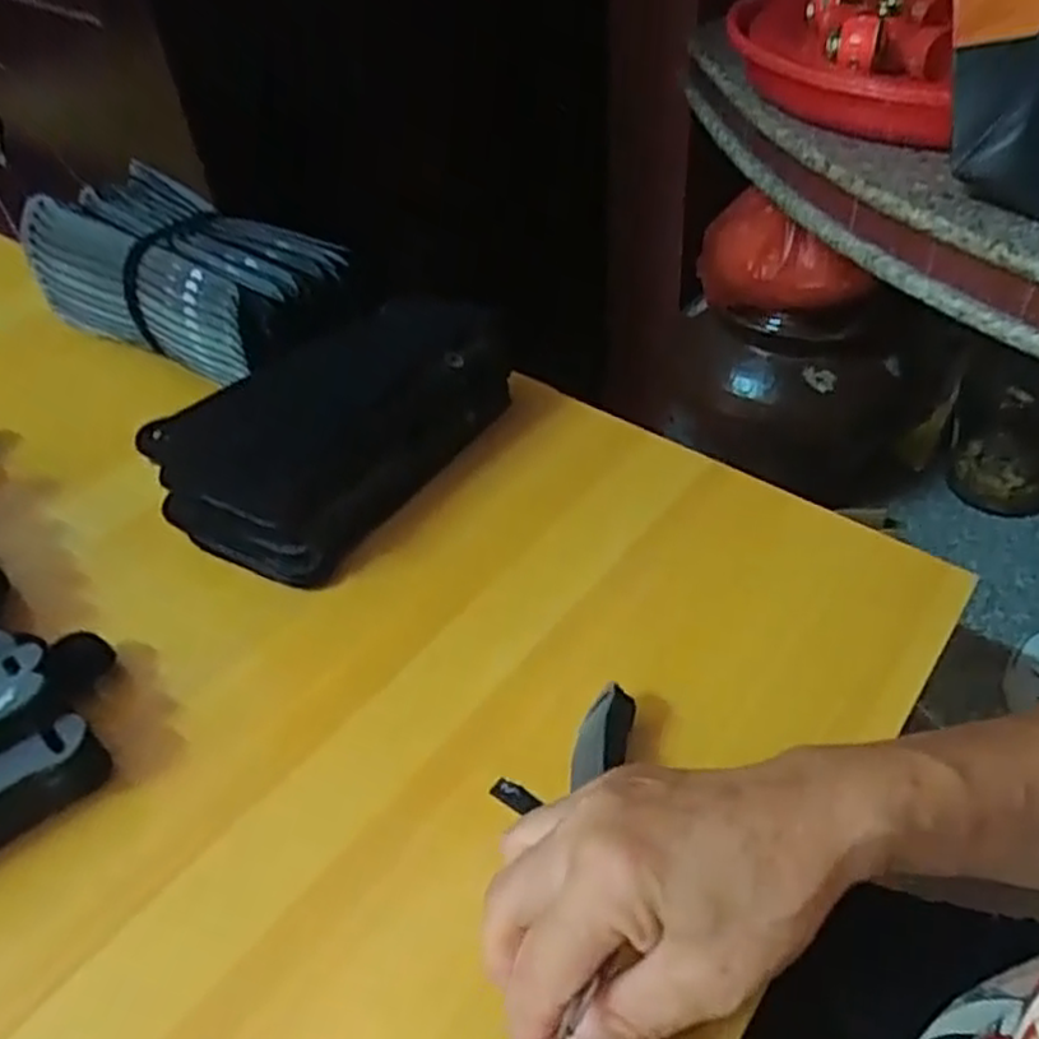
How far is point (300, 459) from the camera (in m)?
0.463
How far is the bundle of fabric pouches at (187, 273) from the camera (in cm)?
57.0
